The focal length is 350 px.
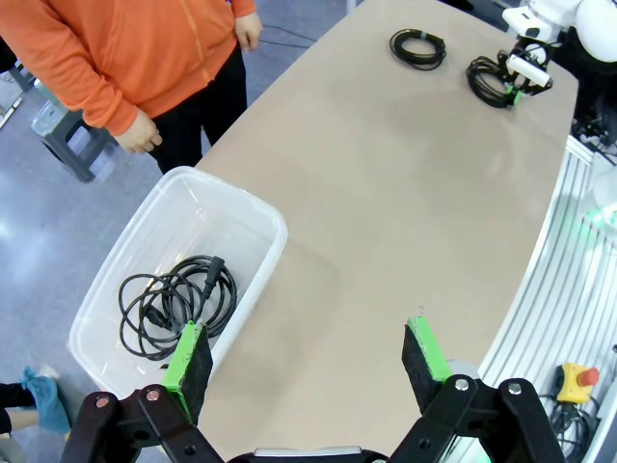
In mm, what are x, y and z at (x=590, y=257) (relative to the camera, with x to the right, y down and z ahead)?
(695, 47, 659)

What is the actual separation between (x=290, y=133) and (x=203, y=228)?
0.775 ft

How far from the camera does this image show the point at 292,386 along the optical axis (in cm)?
48.7

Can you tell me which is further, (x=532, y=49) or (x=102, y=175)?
(x=102, y=175)

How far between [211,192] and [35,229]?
1885mm

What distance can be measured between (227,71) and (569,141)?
96.7 centimetres

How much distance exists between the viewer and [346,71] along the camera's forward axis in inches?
26.72

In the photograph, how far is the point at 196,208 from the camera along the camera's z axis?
1.835 feet

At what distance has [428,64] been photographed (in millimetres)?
663

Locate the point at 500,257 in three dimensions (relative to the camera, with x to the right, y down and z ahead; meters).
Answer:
(0.327, 0.033, 0.531)

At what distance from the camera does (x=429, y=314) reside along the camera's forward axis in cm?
51.0

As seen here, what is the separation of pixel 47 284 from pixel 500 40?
223.2 cm

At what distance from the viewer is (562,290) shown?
0.641m

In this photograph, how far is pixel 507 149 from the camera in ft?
1.964

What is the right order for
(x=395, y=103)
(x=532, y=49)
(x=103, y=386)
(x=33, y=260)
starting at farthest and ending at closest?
1. (x=33, y=260)
2. (x=395, y=103)
3. (x=532, y=49)
4. (x=103, y=386)

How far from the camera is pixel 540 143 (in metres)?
0.601

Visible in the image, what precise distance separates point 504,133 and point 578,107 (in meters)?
1.754

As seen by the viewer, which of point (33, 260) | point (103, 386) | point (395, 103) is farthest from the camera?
point (33, 260)

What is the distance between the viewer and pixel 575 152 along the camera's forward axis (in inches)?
29.79

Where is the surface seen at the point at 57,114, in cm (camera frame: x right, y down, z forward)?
(-125.7, -61.9, 135.6)

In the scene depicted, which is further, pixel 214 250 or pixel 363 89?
pixel 363 89

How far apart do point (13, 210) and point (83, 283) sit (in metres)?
0.922

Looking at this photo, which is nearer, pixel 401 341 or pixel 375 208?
pixel 401 341
